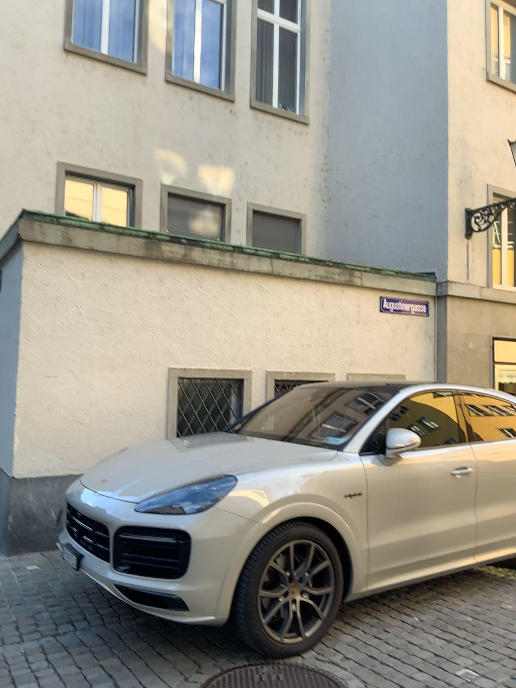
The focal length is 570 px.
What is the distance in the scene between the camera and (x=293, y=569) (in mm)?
3383

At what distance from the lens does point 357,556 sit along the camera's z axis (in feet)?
11.9

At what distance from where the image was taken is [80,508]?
3.60 metres

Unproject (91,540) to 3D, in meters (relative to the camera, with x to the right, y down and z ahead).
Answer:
(-1.01, 1.24, 3.49)

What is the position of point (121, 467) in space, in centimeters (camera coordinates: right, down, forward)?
(-93, 89, 389)

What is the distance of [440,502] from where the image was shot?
4.05 m

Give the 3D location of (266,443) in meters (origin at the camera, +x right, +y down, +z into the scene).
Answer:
(0.06, 0.74, 3.98)

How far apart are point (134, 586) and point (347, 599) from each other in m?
1.36

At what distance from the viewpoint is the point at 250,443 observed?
13.1 ft

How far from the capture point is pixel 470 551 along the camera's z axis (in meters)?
4.18

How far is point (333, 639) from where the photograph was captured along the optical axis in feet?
11.4

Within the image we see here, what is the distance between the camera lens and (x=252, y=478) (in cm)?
341

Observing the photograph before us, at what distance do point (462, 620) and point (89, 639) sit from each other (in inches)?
94.3

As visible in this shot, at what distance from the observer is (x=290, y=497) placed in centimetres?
335

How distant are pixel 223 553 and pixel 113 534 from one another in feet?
2.18
